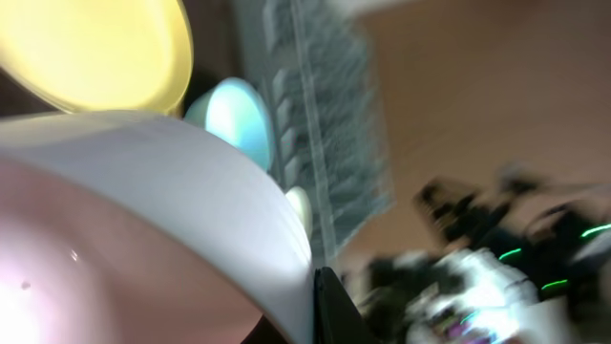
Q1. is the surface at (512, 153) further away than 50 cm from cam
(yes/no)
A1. yes

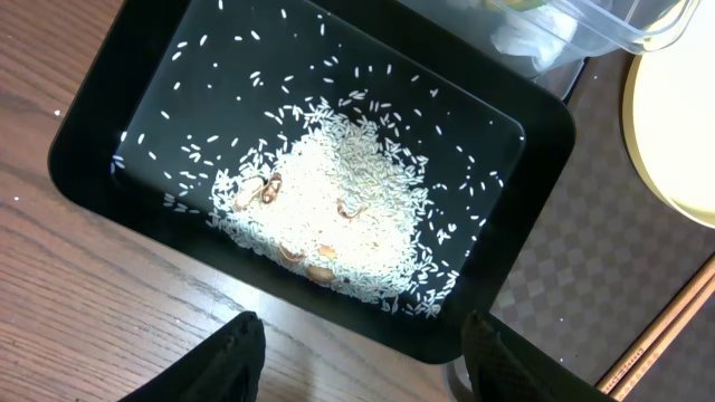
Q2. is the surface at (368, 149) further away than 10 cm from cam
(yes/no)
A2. yes

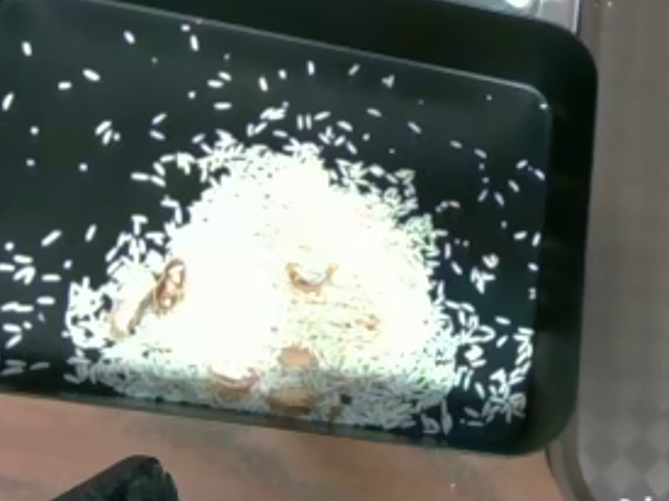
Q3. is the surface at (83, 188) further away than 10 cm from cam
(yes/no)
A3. yes

